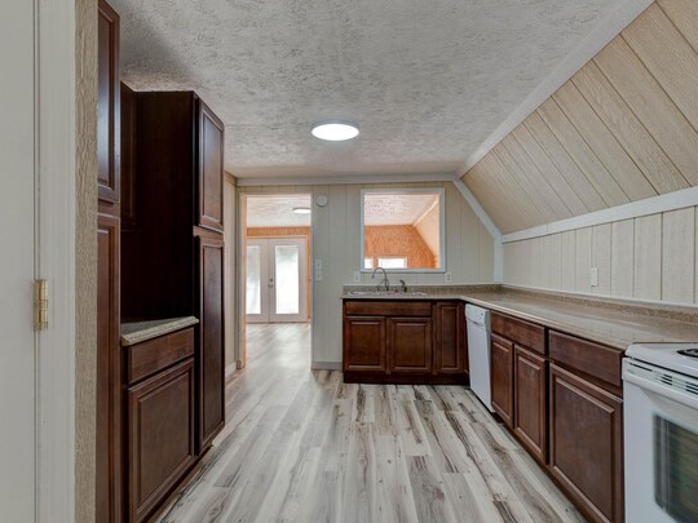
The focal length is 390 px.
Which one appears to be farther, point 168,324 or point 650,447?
point 168,324

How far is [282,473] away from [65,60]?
85.8 inches

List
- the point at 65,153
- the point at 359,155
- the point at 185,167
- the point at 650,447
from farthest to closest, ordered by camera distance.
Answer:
1. the point at 359,155
2. the point at 185,167
3. the point at 650,447
4. the point at 65,153

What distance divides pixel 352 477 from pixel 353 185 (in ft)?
10.3

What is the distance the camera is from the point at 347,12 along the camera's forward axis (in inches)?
65.4

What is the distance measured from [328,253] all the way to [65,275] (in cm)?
380

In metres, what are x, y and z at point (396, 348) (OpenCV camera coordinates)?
(0.46, 0.86, 3.88)

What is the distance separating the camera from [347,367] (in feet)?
12.9

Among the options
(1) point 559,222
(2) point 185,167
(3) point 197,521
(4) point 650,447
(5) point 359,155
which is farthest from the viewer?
(5) point 359,155

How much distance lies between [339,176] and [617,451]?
3613 mm

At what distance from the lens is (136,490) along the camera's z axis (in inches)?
62.8

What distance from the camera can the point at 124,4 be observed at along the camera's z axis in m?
1.60

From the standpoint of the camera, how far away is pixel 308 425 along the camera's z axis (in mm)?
2897

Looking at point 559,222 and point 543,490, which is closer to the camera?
point 543,490

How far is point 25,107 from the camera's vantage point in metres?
0.68

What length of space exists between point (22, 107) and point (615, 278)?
2.92 meters

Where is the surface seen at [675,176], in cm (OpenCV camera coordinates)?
(160, -42, 197)

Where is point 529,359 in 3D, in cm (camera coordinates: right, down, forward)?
(107, 58, 235)

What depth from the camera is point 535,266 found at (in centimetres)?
361

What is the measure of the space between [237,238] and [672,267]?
388cm

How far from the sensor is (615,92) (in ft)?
6.33

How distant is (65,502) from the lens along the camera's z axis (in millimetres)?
756

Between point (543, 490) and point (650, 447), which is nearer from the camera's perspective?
point (650, 447)
